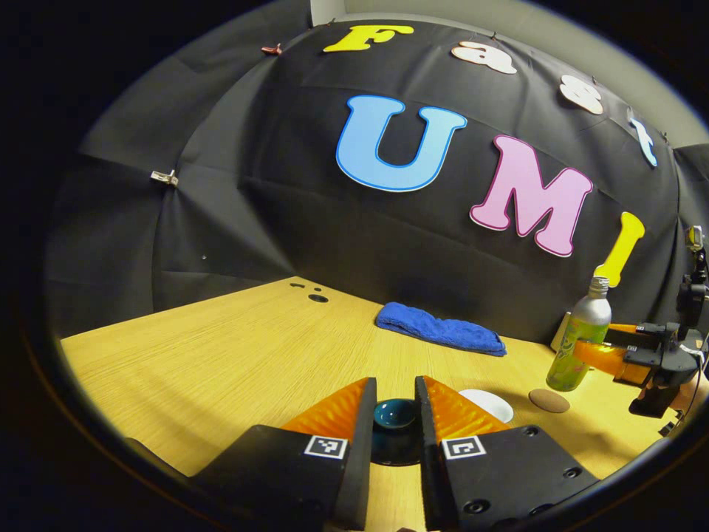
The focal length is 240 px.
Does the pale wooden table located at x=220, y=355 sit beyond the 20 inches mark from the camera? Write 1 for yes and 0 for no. 0
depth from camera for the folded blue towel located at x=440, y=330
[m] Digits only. 0.593
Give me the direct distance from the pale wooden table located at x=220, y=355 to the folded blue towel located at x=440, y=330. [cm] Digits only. 53.3
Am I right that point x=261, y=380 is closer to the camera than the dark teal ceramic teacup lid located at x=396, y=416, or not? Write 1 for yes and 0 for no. 0
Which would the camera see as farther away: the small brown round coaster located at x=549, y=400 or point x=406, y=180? point x=406, y=180
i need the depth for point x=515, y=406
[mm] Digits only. 263
